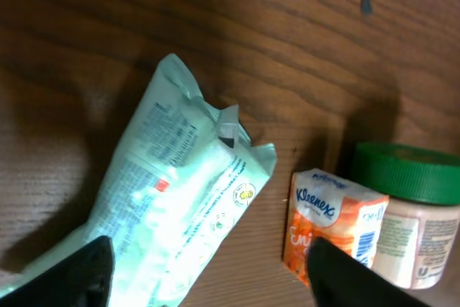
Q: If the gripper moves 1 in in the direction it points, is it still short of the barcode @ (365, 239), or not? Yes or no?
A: Yes.
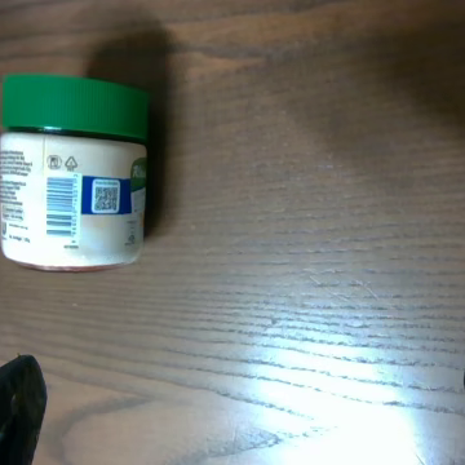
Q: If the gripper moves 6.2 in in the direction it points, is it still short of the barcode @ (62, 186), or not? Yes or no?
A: No.
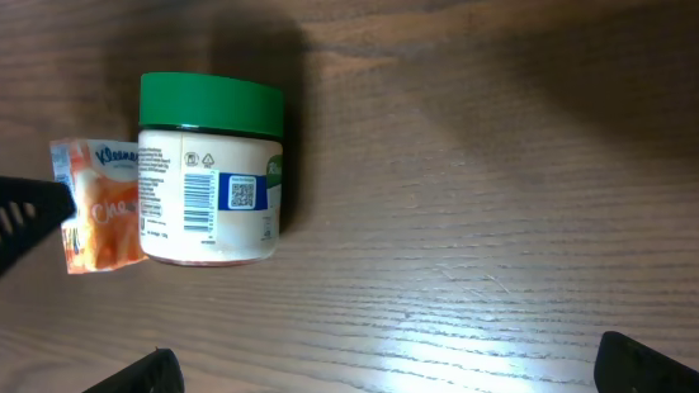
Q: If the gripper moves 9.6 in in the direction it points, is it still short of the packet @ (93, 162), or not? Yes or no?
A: No.
